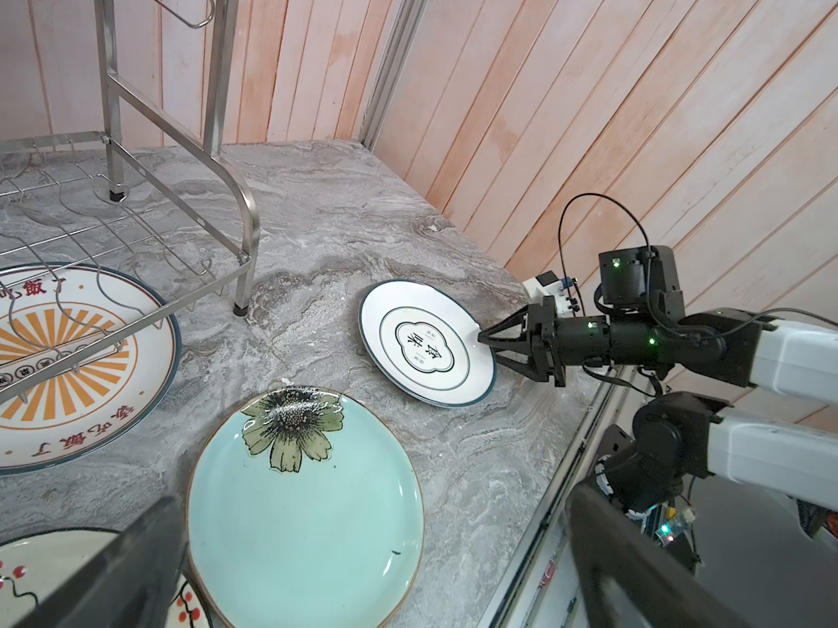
Is the cream plate @ <418, 330> located on the left relative to the gripper in this image? Return a boolean. -> False
How far in front of the end effector tip, along its axis, is the cream plate @ <418, 330> (millimetres)? -> 389 mm
